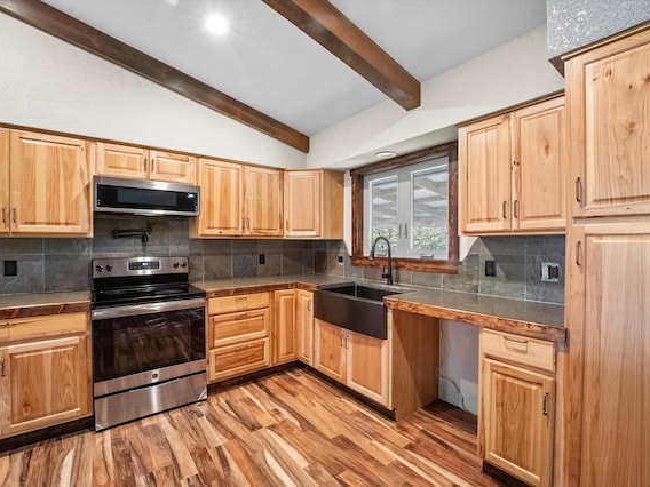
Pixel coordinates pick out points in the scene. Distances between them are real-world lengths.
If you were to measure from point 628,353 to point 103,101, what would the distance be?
3.49 meters

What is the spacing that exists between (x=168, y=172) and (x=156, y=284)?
3.39 feet

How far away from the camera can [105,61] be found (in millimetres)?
2468

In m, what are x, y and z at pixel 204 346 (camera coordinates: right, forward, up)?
(-1.01, 2.67, -0.87)

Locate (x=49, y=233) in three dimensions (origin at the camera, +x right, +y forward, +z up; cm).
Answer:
(-196, 229, 7)

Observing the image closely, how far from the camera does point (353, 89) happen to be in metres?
2.55

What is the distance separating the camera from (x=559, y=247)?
6.23 ft

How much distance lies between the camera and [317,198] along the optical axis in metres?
3.38

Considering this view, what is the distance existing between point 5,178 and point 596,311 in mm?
3453

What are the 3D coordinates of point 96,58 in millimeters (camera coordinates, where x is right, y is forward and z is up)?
(-1728, 2430, 1404)

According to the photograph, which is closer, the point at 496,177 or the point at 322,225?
the point at 496,177

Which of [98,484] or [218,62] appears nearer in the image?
[98,484]

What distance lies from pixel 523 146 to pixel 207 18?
2.13 m

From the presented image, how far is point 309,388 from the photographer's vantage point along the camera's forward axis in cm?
281

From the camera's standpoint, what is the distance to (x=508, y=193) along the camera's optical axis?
1.87 m

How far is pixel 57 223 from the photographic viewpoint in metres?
2.32

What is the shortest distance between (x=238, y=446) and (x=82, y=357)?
4.06 feet

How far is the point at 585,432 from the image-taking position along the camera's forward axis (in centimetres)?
130

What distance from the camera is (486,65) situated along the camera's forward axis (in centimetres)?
192

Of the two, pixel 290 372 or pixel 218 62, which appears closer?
pixel 218 62

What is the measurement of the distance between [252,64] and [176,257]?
185 cm

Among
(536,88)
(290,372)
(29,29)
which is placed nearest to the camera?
(536,88)

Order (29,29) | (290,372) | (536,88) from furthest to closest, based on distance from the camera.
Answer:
(290,372), (29,29), (536,88)
